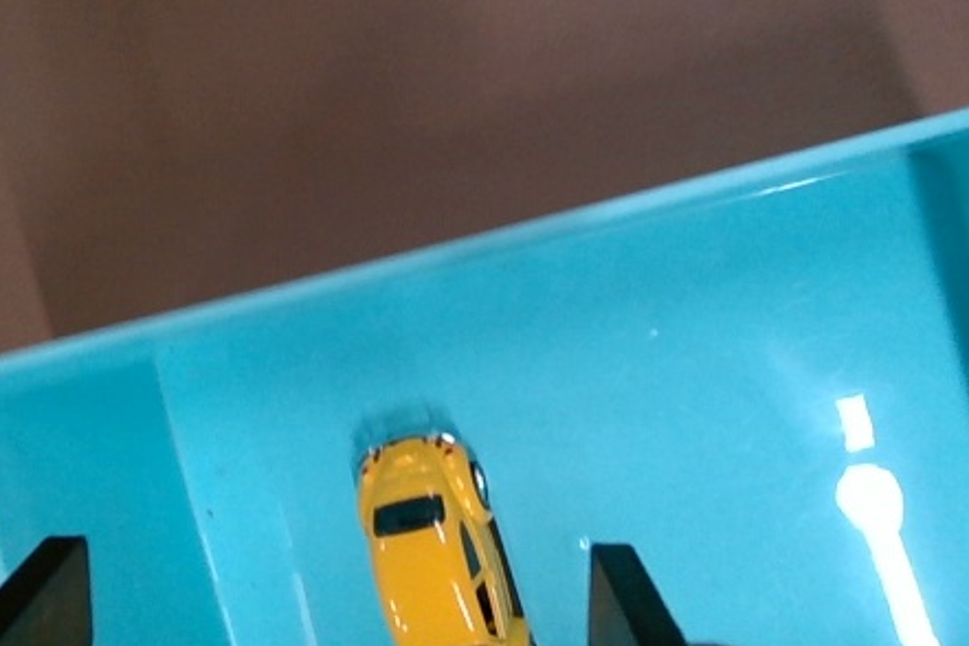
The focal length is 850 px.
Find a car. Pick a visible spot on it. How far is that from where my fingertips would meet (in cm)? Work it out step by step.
Where the fingertips would meet: pixel (346, 561), depth ≈ 16.4 cm
Car: pixel (453, 574), depth ≈ 29.3 cm
Ahead = object depth - fingertip depth = 29.3 - 16.4 = 12.9 cm
Right of the fingertips ≈ 2.8 cm
Down from the fingertips ≈ 5.2 cm
Distance = √(ahead² + right² + down²) = √(12.9² + 2.8² + 5.2²) = 14.2 cm
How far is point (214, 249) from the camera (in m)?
0.339
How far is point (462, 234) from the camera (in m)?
0.316
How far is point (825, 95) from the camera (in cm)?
28.3
